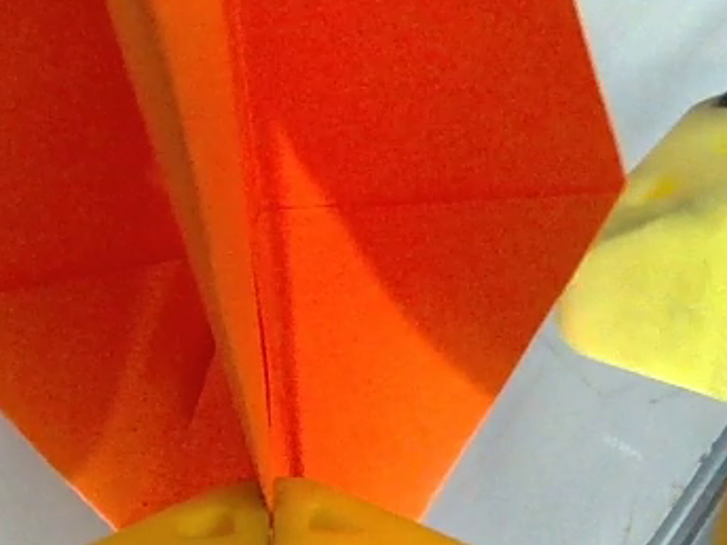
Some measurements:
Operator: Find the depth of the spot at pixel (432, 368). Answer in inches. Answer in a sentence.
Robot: Seen from the camera, the spot at pixel (432, 368) lies at a depth of 4.6 in.
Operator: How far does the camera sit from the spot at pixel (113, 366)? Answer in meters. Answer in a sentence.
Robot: Along the camera's viewing axis, the spot at pixel (113, 366) is 0.111 m out.
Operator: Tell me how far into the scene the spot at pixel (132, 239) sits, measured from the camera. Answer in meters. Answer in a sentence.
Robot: The spot at pixel (132, 239) appears at a camera distance of 0.110 m.
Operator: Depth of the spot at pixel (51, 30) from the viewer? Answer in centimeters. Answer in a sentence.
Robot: The camera sees the spot at pixel (51, 30) at a depth of 9.9 cm.
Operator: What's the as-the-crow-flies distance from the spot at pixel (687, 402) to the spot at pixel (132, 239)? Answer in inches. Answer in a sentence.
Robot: The spot at pixel (687, 402) and the spot at pixel (132, 239) sit about 9.0 in from each other.
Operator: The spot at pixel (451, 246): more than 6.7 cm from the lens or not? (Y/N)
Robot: Y
